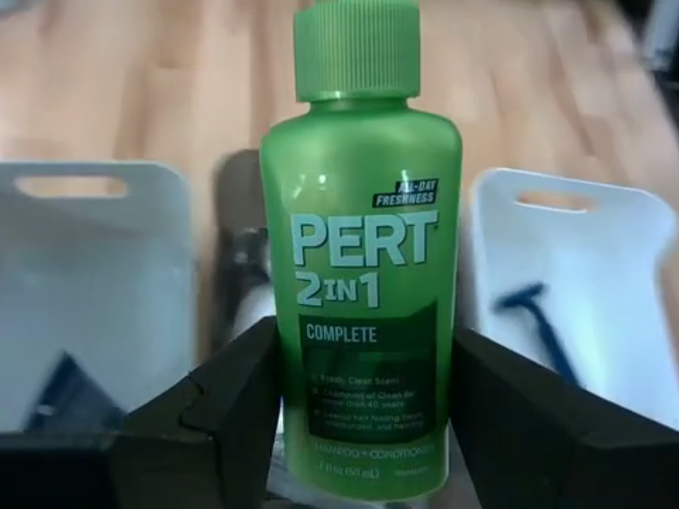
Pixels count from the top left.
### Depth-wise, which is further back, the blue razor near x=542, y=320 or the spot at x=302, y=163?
The blue razor near x=542, y=320

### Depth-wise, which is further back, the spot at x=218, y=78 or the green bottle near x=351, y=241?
The spot at x=218, y=78

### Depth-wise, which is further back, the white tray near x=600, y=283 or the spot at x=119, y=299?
The white tray near x=600, y=283

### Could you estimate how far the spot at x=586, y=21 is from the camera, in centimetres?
50.1 centimetres

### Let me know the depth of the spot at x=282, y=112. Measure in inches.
14.9 inches

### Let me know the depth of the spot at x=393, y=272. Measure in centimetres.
8.0 centimetres

